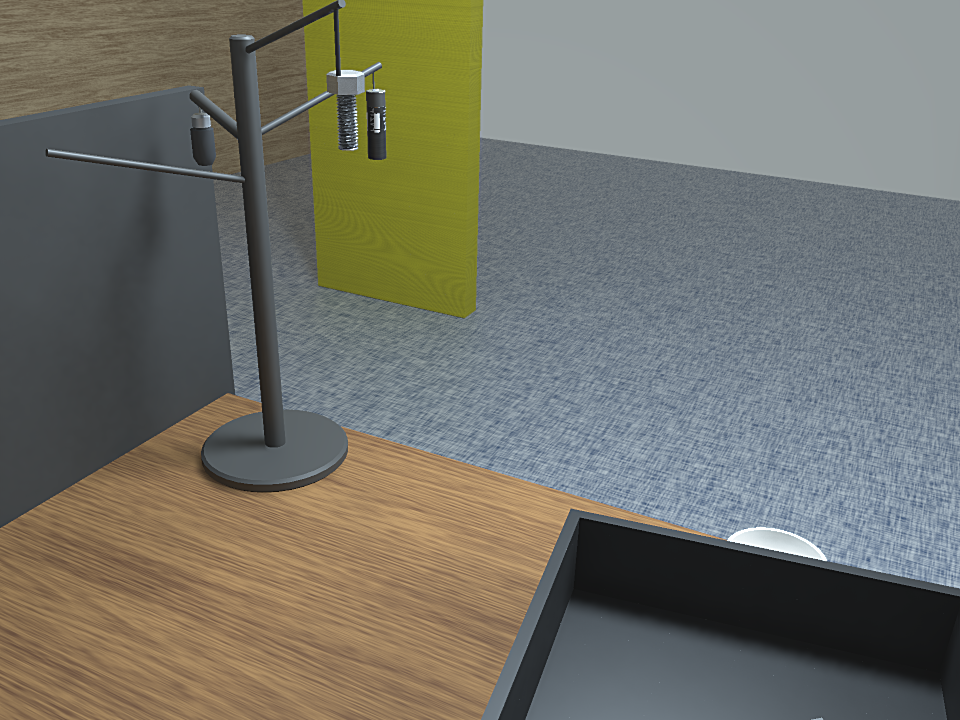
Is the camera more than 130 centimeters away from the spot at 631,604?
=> No
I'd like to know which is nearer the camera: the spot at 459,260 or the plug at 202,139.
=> plug at 202,139
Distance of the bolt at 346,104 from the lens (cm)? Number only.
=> 70.3
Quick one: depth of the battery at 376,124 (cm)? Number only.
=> 88.6
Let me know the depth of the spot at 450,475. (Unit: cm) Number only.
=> 92.3
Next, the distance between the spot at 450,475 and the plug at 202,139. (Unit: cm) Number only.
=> 40.2
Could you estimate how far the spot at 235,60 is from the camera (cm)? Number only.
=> 77.4
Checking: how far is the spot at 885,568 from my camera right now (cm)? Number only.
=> 186.9
